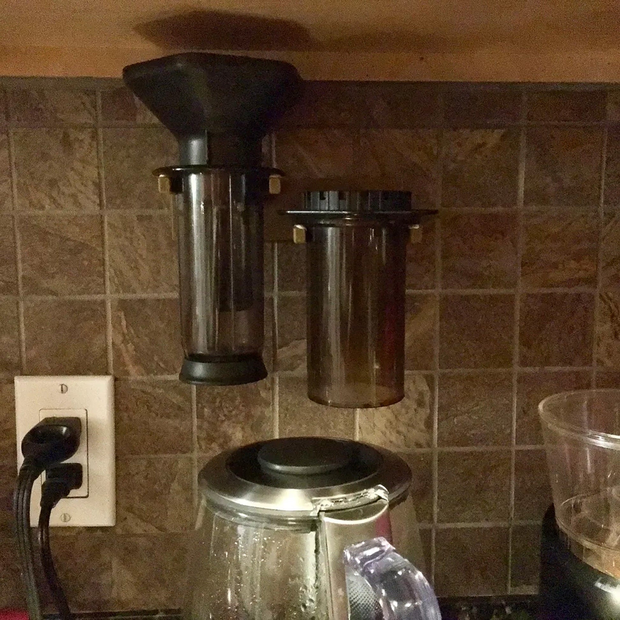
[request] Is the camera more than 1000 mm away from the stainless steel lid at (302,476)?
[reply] nope
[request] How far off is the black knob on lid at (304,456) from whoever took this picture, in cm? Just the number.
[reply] 66.7
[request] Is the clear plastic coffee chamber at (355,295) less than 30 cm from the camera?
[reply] nope
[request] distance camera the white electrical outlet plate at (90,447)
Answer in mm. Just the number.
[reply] 773
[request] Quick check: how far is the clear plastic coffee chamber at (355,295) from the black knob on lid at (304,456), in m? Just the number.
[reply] 0.116
